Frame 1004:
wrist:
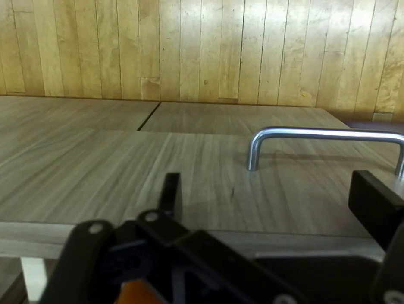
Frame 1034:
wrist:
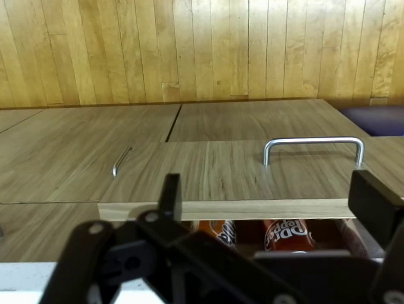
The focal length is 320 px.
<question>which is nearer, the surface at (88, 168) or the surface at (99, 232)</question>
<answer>surface at (99, 232)</answer>
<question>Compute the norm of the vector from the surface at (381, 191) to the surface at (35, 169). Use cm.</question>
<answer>58.1</answer>
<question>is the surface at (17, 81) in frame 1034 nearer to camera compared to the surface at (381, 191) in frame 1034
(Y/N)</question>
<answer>N</answer>
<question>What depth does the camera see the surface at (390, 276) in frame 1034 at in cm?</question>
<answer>7.8</answer>
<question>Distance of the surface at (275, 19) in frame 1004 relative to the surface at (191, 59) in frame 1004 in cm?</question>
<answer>24.5</answer>
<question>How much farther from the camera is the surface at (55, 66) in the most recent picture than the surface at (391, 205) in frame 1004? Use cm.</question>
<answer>91.8</answer>
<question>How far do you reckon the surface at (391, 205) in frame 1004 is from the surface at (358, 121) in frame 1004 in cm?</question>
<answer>84.9</answer>
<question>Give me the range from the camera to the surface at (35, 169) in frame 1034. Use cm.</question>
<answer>57.6</answer>
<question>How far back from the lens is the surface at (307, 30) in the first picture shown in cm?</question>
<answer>84.0</answer>
